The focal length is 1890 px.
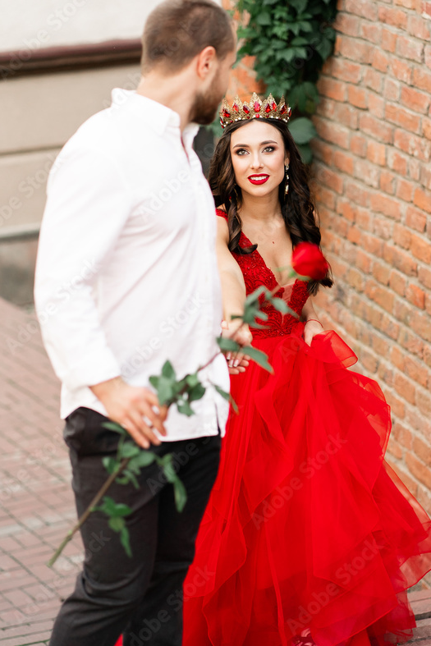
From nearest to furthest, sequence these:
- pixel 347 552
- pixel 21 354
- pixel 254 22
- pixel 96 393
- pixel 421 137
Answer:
1. pixel 96 393
2. pixel 347 552
3. pixel 421 137
4. pixel 254 22
5. pixel 21 354

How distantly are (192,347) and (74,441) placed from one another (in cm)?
35

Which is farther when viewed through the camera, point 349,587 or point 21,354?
point 21,354

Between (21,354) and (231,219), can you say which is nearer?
(231,219)

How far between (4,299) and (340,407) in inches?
362

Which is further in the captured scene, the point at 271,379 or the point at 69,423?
the point at 271,379

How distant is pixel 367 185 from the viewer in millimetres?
8384

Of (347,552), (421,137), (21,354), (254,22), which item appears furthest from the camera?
(21,354)

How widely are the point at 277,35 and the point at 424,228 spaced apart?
1821 mm

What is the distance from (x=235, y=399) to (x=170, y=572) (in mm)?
1785

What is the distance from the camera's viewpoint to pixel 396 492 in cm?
617

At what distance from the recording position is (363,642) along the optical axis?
19.8ft

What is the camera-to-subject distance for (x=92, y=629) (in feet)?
13.3

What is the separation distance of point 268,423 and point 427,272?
169 centimetres

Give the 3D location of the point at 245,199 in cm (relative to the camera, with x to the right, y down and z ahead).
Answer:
(10, -44, 668)

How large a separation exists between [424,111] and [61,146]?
8.45 metres

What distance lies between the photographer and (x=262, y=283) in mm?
6356

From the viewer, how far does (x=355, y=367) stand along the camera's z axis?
8927 millimetres

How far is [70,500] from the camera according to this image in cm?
967

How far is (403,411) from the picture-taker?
802cm

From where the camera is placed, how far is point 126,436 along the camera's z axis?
385 cm

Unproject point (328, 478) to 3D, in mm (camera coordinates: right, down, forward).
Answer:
(359, 494, 5975)

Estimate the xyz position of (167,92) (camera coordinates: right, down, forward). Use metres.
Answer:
(-0.10, -0.48, 3.96)
